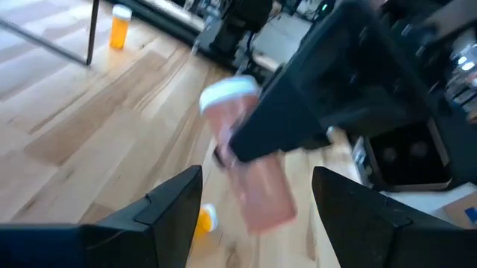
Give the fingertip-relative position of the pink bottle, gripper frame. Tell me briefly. 1.5 cm to the left, 3.4 cm up and 1.2 cm forward in the hand's frame.
